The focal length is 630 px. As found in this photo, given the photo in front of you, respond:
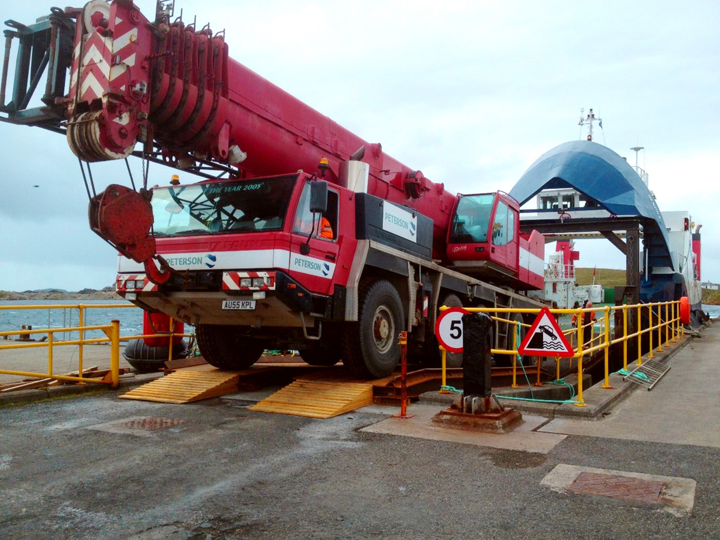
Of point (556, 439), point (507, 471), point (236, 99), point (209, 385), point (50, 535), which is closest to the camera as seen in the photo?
point (50, 535)

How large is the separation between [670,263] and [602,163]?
5.28 meters

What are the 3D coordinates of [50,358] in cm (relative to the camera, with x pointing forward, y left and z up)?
(851, 419, -120)

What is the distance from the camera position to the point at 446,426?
6.48 m

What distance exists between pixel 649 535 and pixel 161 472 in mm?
3496

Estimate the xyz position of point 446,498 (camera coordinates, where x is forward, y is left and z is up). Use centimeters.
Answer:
(430, -59, -156)

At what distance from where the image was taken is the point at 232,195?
7.73 metres

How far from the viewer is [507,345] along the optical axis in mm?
12775

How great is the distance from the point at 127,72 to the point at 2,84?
1188 millimetres

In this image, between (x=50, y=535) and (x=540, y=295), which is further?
(x=540, y=295)

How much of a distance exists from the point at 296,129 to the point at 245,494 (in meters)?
4.90

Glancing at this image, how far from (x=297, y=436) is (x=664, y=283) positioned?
69.6ft

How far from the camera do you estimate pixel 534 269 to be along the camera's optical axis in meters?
14.4

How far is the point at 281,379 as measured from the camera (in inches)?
381

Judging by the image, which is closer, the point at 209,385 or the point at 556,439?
the point at 556,439

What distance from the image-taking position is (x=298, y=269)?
23.6 ft

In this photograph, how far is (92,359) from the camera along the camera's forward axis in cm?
1424

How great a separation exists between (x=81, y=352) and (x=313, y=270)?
3860mm

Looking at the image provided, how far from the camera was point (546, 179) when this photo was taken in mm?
20971

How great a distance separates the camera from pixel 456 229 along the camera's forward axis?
11665mm

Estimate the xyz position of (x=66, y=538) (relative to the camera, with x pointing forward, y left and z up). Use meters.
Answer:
(3.67, 1.71, -1.56)

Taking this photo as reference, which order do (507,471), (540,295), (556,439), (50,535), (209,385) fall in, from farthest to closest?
(540,295), (209,385), (556,439), (507,471), (50,535)
